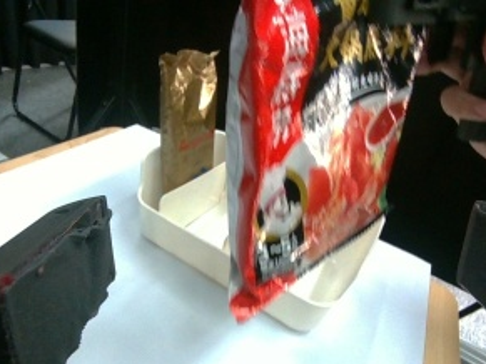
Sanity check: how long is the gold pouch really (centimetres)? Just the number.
13.5
